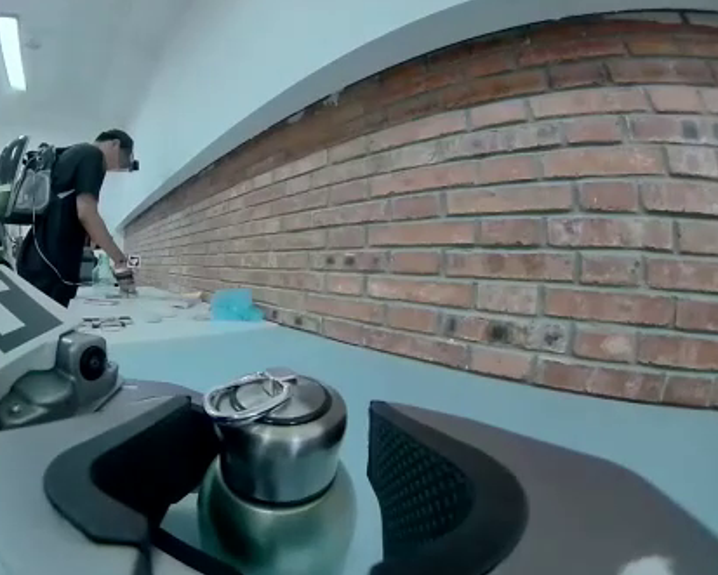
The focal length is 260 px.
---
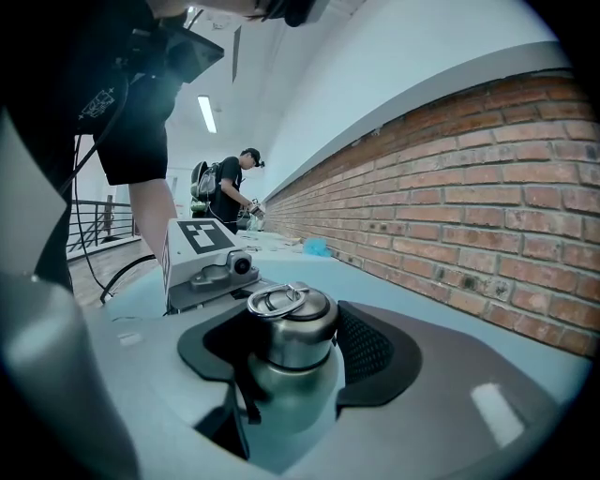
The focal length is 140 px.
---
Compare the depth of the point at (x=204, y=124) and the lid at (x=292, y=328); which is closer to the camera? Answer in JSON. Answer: {"answer": "lid at (x=292, y=328)"}
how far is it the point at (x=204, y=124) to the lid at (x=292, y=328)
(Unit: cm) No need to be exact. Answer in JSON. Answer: {"answer_cm": 409}
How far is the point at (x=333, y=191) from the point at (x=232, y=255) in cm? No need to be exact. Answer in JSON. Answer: {"answer_cm": 83}
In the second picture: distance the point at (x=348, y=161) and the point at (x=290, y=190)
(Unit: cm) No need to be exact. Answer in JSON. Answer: {"answer_cm": 109}
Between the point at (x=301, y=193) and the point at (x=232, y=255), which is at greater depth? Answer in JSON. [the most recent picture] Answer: {"answer": "point at (x=301, y=193)"}
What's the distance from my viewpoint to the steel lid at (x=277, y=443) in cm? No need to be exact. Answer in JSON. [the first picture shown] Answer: {"answer_cm": 6}
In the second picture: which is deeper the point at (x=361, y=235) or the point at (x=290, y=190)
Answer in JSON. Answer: {"answer": "point at (x=290, y=190)"}
